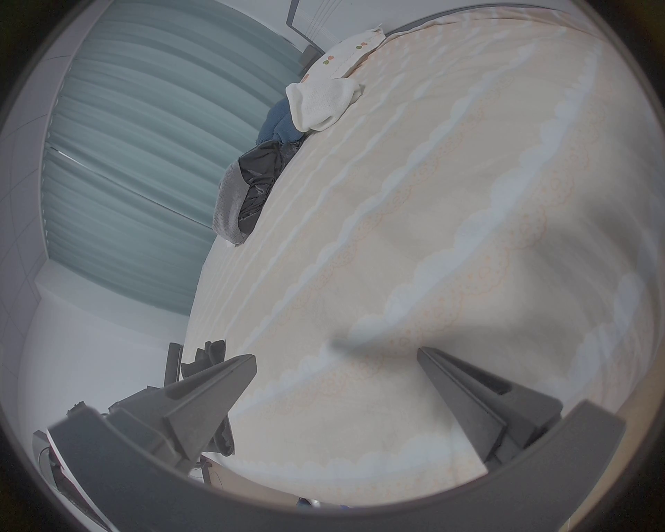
Pixel x=412, y=405 sits 68 millimetres from the camera.
Pixel x=416, y=291 sits 87 millimetres from the camera.
Pixel x=451, y=328 sits 67 millimetres from the camera.
Pixel x=411, y=142 sits 123 millimetres from the camera.
Pixel x=201, y=252 sits 1638 millimetres from the camera.
Pixel x=475, y=168 sits 78 millimetres from the camera.
The estimated distance from pixel x=475, y=168 to pixel x=451, y=328 is 89 millimetres.
Pixel x=257, y=244 is at a depth of 318 millimetres.
